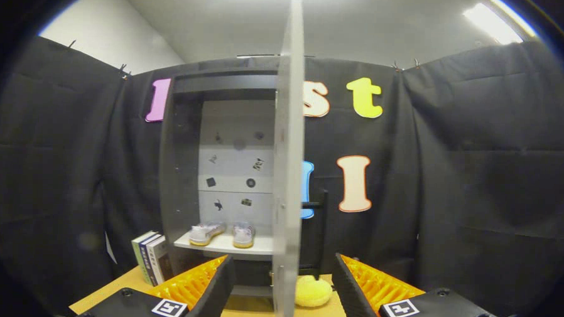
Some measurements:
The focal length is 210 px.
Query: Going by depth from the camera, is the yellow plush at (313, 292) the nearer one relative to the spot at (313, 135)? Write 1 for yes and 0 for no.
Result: 1
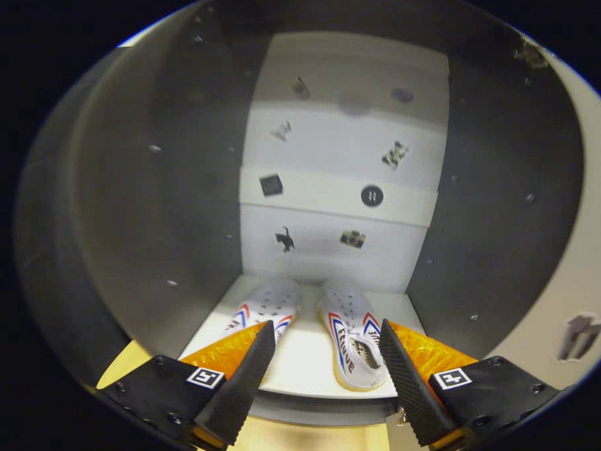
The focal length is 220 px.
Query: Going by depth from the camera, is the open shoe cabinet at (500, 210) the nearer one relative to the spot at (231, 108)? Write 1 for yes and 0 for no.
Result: 1
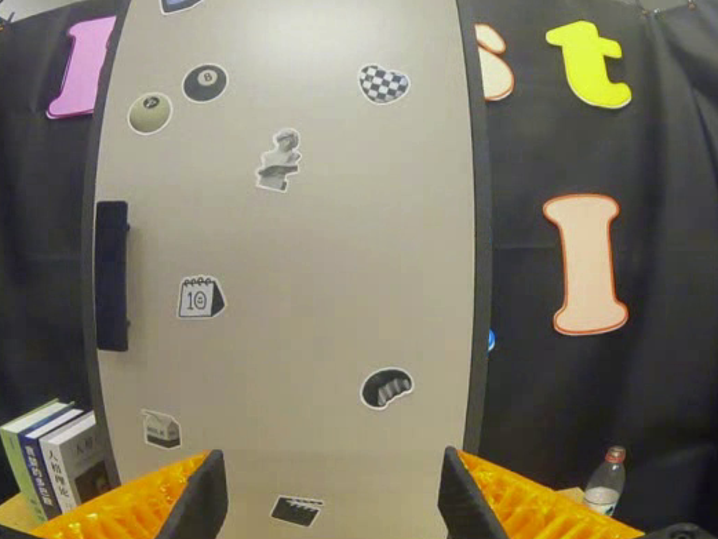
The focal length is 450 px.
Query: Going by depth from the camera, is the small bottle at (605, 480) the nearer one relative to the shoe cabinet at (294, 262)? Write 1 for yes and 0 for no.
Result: 0
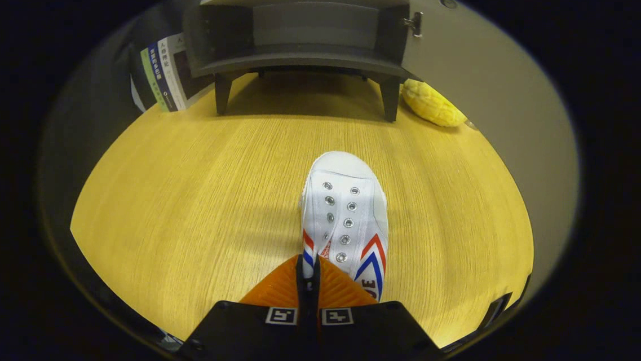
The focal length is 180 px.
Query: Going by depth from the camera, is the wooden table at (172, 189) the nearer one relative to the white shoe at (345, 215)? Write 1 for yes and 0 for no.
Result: 0
